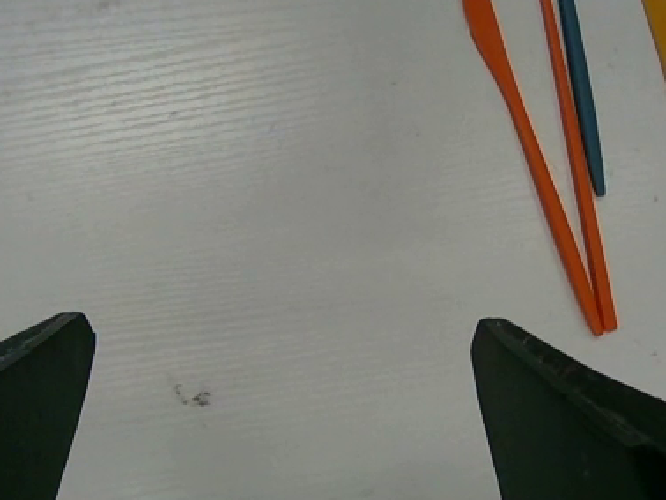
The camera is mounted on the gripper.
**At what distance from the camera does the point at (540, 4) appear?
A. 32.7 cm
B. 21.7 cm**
A. 32.7 cm

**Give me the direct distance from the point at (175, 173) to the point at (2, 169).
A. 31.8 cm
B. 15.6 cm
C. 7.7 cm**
C. 7.7 cm

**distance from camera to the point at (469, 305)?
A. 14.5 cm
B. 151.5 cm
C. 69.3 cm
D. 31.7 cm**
D. 31.7 cm

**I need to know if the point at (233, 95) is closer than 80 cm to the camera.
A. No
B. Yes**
B. Yes

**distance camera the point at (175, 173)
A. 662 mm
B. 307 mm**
B. 307 mm

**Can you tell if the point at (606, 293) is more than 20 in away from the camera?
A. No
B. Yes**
A. No

